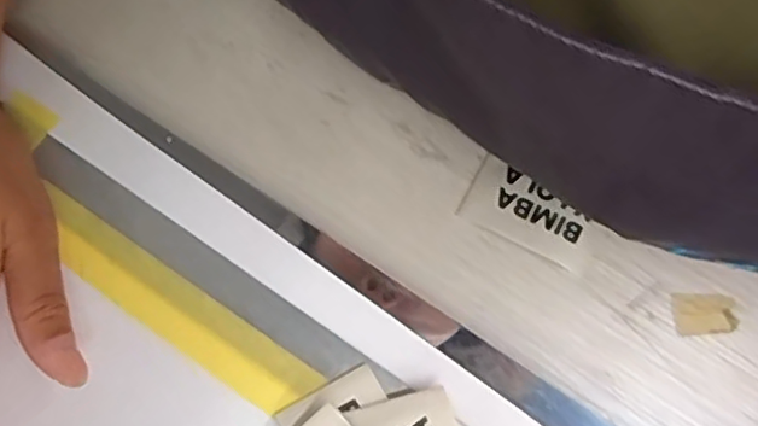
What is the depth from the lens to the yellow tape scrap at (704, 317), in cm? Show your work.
Edges: (672, 318), (737, 318)
Physical size parallel to the image plane ≈ 2.7 cm
Size in the image = 737 - 672 = 65 px
Focal length ≈ 720 px
Depth = focal length · physical size / size in the image = 720 · 2.7 / 65 = 29.9 cm
